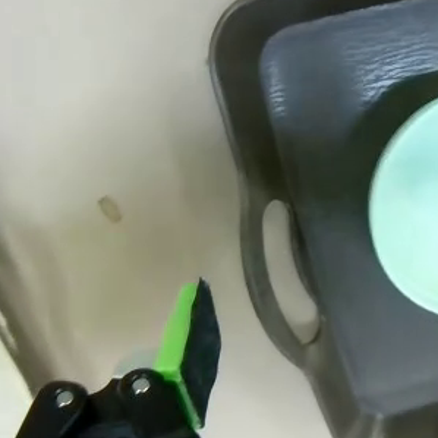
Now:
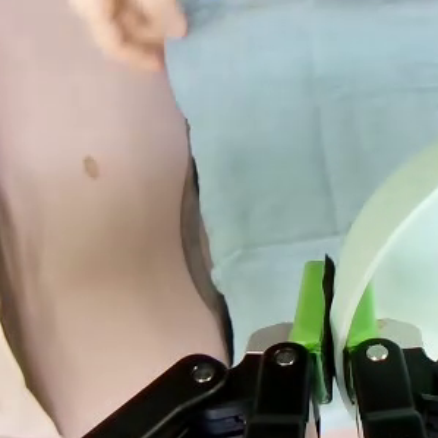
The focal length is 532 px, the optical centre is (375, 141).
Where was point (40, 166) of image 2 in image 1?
[43, 215]
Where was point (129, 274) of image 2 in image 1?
hidden
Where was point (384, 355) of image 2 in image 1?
on the gripper
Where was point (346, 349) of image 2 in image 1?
on the gripper
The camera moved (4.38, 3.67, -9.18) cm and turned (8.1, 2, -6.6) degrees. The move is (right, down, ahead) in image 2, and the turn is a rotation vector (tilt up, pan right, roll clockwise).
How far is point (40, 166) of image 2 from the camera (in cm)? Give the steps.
Match in image 1: (43, 215)
Lens distortion: too large to triangulate
Estimated depth ≈ 33.8 cm
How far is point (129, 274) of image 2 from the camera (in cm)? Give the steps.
Match in image 1: hidden, so can't triangulate
Estimated depth ≈ 35.9 cm
